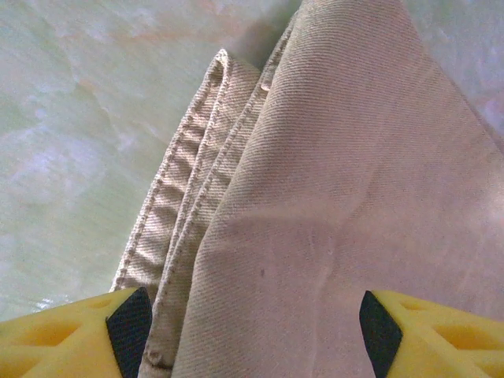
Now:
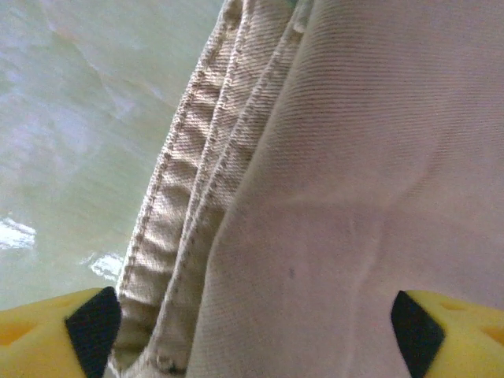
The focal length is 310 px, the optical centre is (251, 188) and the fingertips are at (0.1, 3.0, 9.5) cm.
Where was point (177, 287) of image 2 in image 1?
[167, 289]
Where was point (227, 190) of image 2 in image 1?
[209, 209]
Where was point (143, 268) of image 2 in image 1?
[133, 279]
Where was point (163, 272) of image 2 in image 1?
[150, 284]
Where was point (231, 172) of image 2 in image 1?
[213, 194]
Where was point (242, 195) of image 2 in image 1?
[224, 207]
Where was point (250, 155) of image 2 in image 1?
[228, 180]
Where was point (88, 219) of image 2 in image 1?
[87, 234]
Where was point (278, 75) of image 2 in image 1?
[250, 120]
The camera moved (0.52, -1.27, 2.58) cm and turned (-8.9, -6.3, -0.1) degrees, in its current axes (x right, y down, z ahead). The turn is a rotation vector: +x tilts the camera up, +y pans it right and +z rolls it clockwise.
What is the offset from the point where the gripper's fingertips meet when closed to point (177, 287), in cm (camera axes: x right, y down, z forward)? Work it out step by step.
Match in image 1: (167, 289)
Lens distortion: small
Corrected for the turn = (167, 289) rotated by (8.9, 6.3, 0.1) degrees = (205, 236)
Parallax in y = 236 − 287 = -51 px
Pixels from centre = 236 − 188 = 48 px
Depth = (focal length × move down − pixels from centre × move ahead) / parallax = (310 × (-1.27) − 48 × 2.58) / (-51) = (-393.7 − 123.84) / (-51) = -517.54 / (-51) = 10.1 cm
Right of the camera = (x − centre x) × depth / focal length = (177 − 251) × 10.1 / 310 = -2.4 cm
Down from the camera = (y − centre y) × depth / focal length = (287 − 188) × 10.1 / 310 = 3.2 cm
Offset = (right, down, depth) − fingertips = (-2.4, 3.2, 10.1) − (0.1, 3.0, 9.5) = (-2.5, 0.2, 0.6) cm
Between the fingers? maybe
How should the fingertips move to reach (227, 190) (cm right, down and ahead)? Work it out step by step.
Match in image 1: (209, 209)
Lens distortion: small
Corrected for the turn = (209, 209) rotated by (8.9, 6.3, 0.1) degrees = (243, 161)
Parallax in y = 161 − 190 = -29 px
Pixels from centre = 161 − 188 = -27 px
Depth = (focal length × move down − pixels from centre × move ahead) / parallax = (310 × (-1.27) − (-27) × 2.58) / (-29) = (-393.7 − (-69.66)) / (-29) = -324.04 / (-29) = 11.2 cm
Right of the camera = (x − centre x) × depth / focal length = (227 − 251) × 11.2 / 310 = -0.9 cm
Down from the camera = (y − centre y) × depth / focal length = (190 − 188) × 11.2 / 310 = 0.1 cm
Offset = (right, down, depth) − fingertips = (-0.9, 0.1, 11.2) − (0.1, 3.0, 9.5) = (-1.0, -2.9, 1.7) cm
Between the fingers? no
